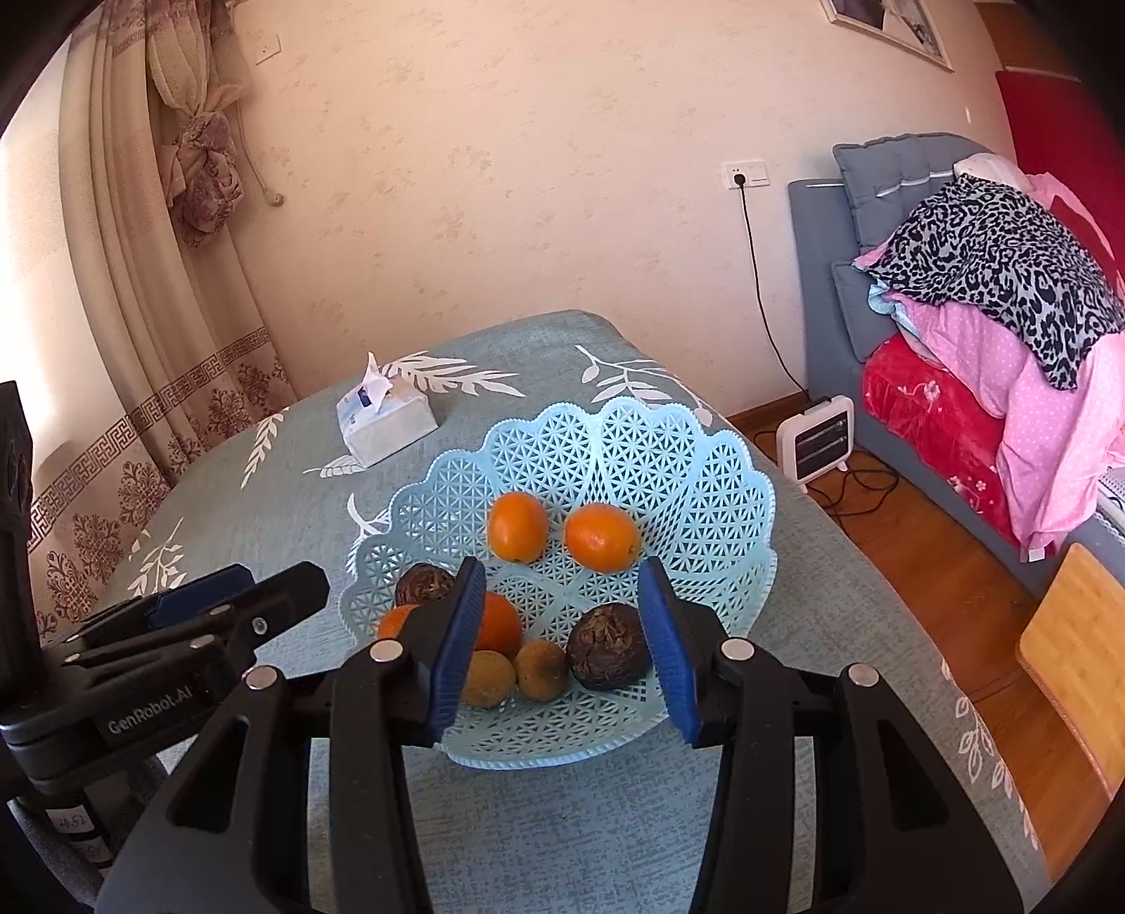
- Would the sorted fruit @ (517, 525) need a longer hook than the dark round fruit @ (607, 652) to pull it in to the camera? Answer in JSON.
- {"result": "yes"}
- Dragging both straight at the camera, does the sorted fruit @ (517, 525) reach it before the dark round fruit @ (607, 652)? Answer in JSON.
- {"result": "no"}
